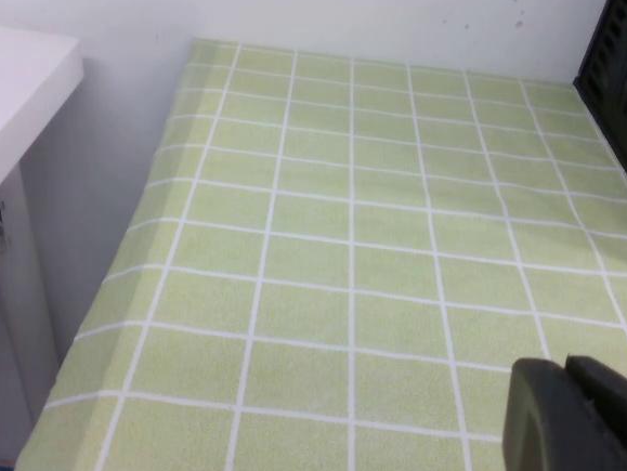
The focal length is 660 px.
distance camera the point at x=381, y=76
Measure in centimetres.
Estimated at 57.2 cm.
Estimate the distance between the camera and the point at x=160, y=68. Measure in centimetres.
Approximately 60.7 cm.
What depth would a depth sensor at the camera report for the point at x=63, y=447 (centimetres)?
25.8 cm, roughly.
I need to know: is the point at x=115, y=420 nearer the camera than the point at x=147, y=149 is? True or false?
True.
Distance of the point at x=147, y=149 relative to the point at x=115, y=420 (centimetres)?
I'd say 43.3 cm.
How far away does the point at x=556, y=260 sit from the point where this was shot (centimetres)?
Maybe 39.7 cm.
What's the depth of the point at x=123, y=360 in this frame (centimetres)?
29.5 cm, roughly.
